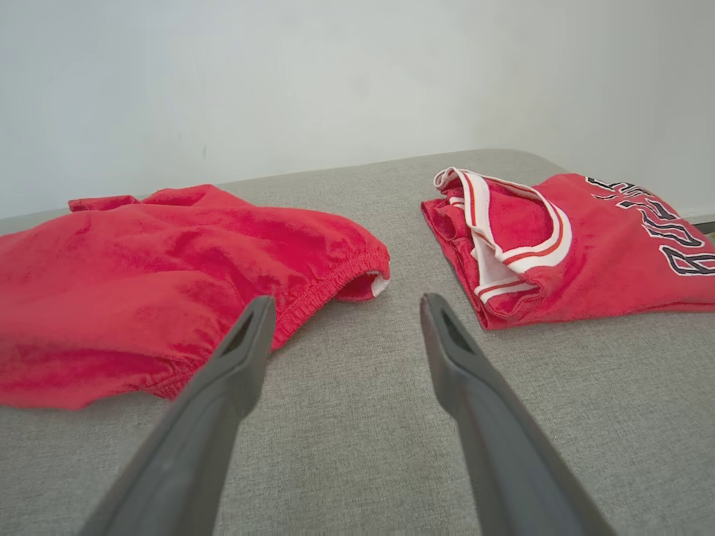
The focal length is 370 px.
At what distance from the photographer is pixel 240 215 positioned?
0.882 feet

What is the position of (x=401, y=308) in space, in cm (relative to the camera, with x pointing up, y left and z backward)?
(-2.7, -2.9, -23.9)

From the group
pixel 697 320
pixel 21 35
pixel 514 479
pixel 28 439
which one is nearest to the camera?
pixel 514 479

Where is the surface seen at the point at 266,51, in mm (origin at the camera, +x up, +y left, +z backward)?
(313, 132, -543)

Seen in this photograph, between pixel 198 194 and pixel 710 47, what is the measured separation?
87.8 centimetres

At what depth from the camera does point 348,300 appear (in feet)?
0.760

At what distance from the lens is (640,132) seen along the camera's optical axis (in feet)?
2.261

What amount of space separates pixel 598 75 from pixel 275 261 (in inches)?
27.07

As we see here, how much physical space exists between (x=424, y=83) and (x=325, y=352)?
52.7 centimetres

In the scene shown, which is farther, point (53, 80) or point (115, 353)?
point (53, 80)

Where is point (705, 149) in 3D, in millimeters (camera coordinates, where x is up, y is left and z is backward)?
(245, -714, -726)

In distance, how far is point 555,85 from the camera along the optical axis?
62.4cm

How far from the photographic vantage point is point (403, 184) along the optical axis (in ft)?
1.304

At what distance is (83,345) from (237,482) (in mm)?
105

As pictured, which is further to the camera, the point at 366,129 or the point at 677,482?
the point at 366,129

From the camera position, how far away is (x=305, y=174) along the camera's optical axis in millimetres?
458

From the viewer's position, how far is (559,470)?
0.188 ft

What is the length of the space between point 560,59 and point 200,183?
0.631m

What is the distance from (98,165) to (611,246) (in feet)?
2.300

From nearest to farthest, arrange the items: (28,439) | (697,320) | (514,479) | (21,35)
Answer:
(514,479) → (28,439) → (697,320) → (21,35)

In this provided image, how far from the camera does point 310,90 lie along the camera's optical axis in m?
0.579

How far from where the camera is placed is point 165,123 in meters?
0.573
